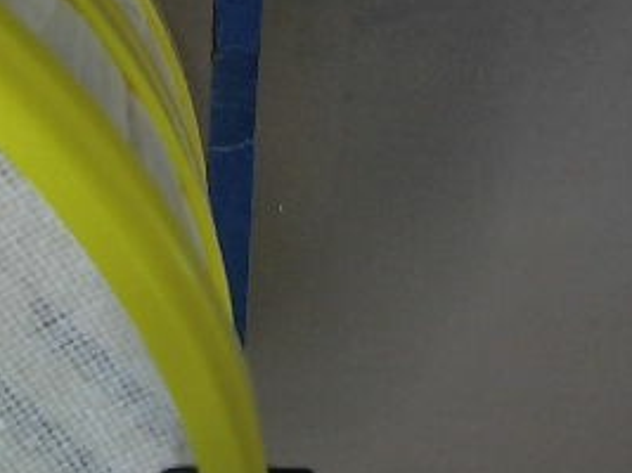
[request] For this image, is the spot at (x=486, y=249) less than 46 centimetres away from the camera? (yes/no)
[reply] Yes.
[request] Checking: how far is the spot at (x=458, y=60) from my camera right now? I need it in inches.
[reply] 9.6 inches.
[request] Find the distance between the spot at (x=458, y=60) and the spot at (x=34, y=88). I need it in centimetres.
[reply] 14.7 centimetres.
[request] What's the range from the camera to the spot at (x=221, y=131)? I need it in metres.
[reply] 0.241 metres.
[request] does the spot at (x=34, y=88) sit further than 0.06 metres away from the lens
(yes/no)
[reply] Yes.
